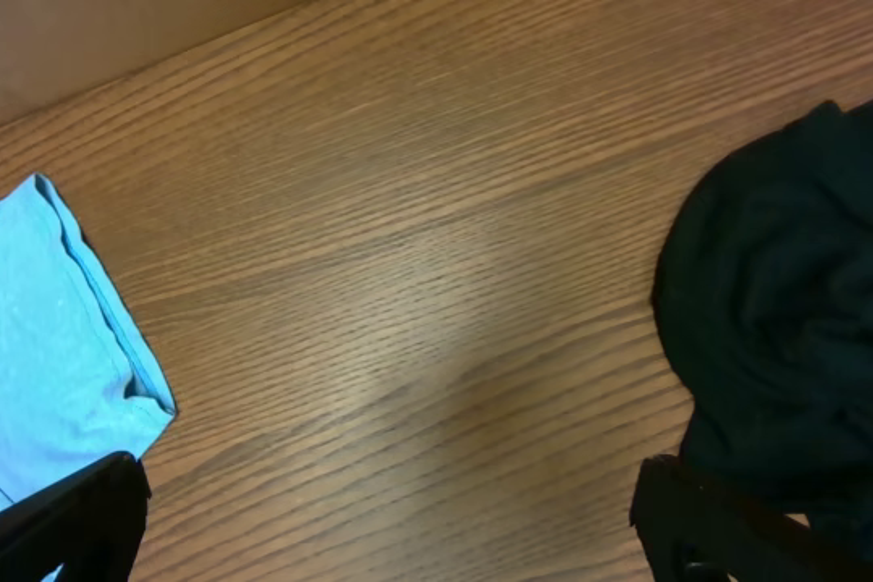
The left/right gap between the gripper fingers and the fabric at x=23, y=387 measures 9.2 inches to the left.
The approach depth from the fingertips to the fabric at x=23, y=387 is about 7.9 inches.
